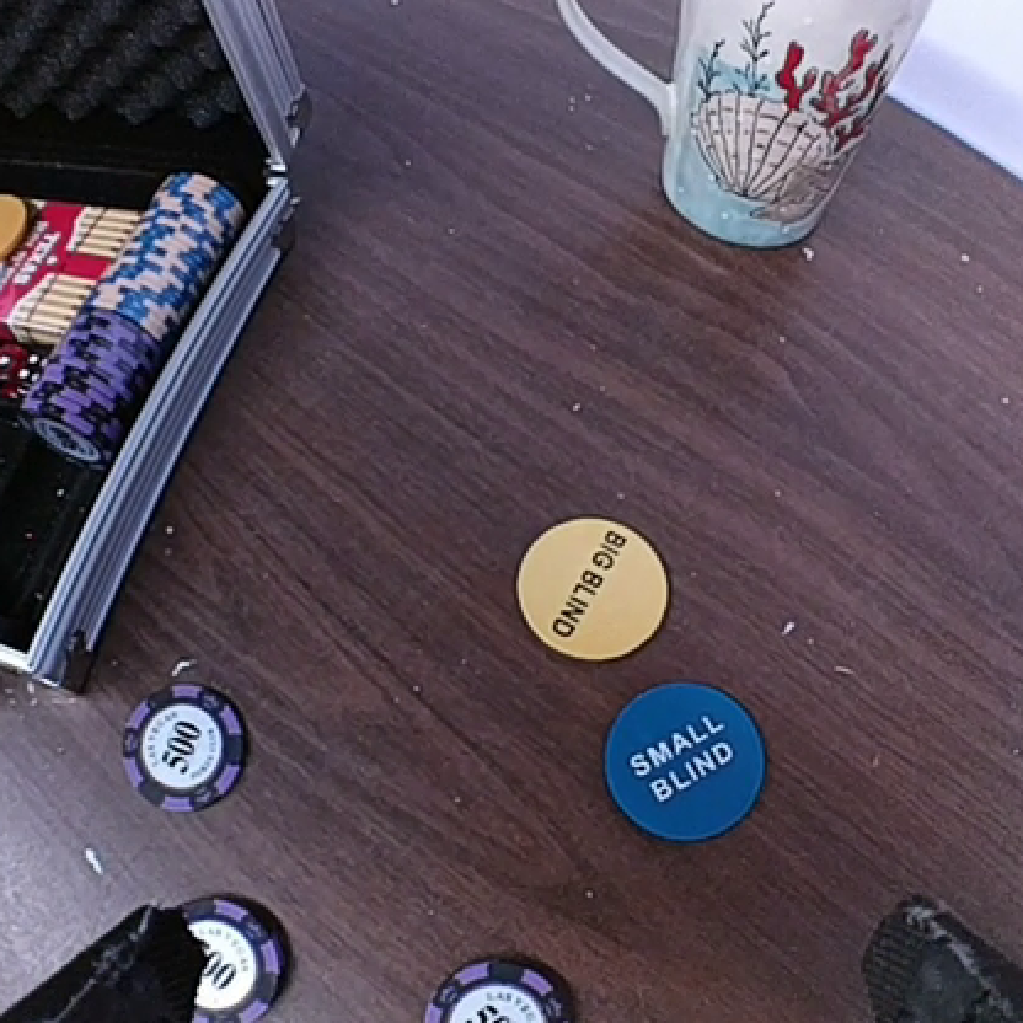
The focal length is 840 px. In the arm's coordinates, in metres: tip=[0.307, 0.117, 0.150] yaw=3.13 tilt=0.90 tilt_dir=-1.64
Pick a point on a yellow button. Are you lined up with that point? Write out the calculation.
Yellow button: pixel (593, 581)
Spot straight below the gripper: (502, 942)
Offset right in the image ≈ 0.031 m
Offset up in the image ≈ 0.110 m
Image right, in the arm's axes = (cos(yaw), sin(yaw)) = (cos(3.13), sin(3.13)) = (-1.000, 0.012)
Image up, in the arm's axes = (-sin(yaw), cos(yaw)) = (-0.012, -1.000)
Move = offset right * image right + offset up * image up = 0.031 * (-1.000, 0.012) + 0.110 * (-0.012, -1.000) = (-0.032, -0.110) m
Target = tip + move = (0.307, 0.117) + (-0.032, -0.110) = (0.275, 0.007) m
Distance to move = sqrt((-0.032)^2 + (-0.110)^2) = 0.115 m
Lined up (within 0.02 m)? 0.115 >= 0.02, so no
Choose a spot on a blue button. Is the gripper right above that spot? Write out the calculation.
Blue button: pixel (687, 753)
Spot straight below the gripper: (502, 942)
Offset right in the image ≈ 0.056 m
Offset up in the image ≈ 0.055 m
Image right, in the arm's axes = (cos(yaw), sin(yaw)) = (cos(3.13), sin(3.13)) = (-1.000, 0.012)
Image up, in the arm's axes = (-sin(yaw), cos(yaw)) = (-0.012, -1.000)
Move = offset right * image right + offset up * image up = 0.056 * (-1.000, 0.012) + 0.055 * (-0.012, -1.000) = (-0.057, -0.054) m
Target = tip + move = (0.307, 0.117) + (-0.057, -0.054) = (0.250, 0.063) m
Distance to move = sqrt((-0.057)^2 + (-0.054)^2) = 0.079 m
Lined up (within 0.02 m)? 0.079 >= 0.02, so no
